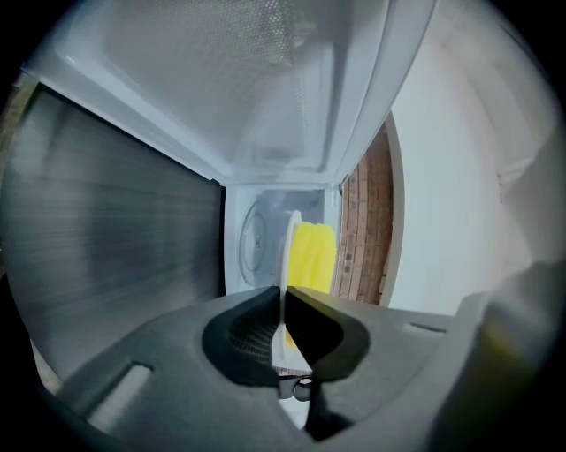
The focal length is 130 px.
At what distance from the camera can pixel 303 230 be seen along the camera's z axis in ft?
0.426

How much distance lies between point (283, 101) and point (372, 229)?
773 millimetres

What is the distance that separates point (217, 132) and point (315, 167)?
133 mm

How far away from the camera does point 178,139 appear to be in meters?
0.115

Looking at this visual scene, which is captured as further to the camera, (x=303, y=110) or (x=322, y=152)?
(x=322, y=152)

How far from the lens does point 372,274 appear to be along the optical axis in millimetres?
663

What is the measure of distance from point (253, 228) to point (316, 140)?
26.4 centimetres

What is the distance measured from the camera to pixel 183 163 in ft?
0.536

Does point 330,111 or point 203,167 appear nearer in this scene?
point 330,111

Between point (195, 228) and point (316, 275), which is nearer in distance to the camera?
point (316, 275)

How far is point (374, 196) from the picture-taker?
2.148 ft

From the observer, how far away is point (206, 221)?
0.243 meters

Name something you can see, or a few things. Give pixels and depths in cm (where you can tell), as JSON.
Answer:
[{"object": "corn", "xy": [310, 256], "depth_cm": 12.8}, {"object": "plate", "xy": [288, 244]}]

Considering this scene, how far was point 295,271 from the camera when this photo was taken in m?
0.125

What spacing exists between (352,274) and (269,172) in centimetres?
73.7

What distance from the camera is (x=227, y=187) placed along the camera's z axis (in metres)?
0.266

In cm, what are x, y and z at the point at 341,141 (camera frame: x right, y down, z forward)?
(5.9, -8.4, 11.5)

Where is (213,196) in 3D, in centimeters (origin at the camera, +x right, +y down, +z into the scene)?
(-14.6, -5.9, 25.7)
